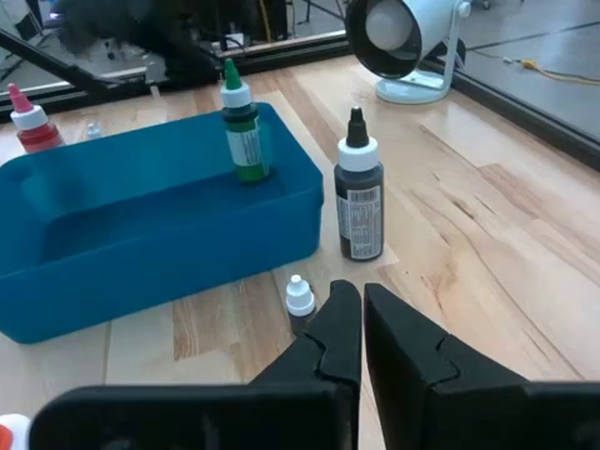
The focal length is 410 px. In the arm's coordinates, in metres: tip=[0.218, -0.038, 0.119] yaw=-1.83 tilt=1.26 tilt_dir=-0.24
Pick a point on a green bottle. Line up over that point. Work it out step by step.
Green bottle: at (241, 131)
Spot straight below the gripper: below the picture
Offset right in the picture ~ -0.093 m
Offset up in the picture ~ 0.286 m
Picture right, in the arm's axes = (cos(yaw), sin(yaw)) = (cos(-1.83), sin(-1.83)) = (-0.256, -0.967)
Picture up, in the arm's axes = (-sin(yaw), cos(yaw)) = (0.967, -0.256)
Move = offset right * picture right + offset up * picture up = -0.093 * (-0.256, -0.967) + 0.286 * (0.967, -0.256) = (0.300, 0.017) m
New position = tip + move = (0.218, -0.038) + (0.300, 0.017) = (0.518, -0.021) m
Distance to move = sqrt(0.300**2 + 0.017**2) = 0.300 m
Already lined up (within 0.02 m)? 0.300 >= 0.02, so no
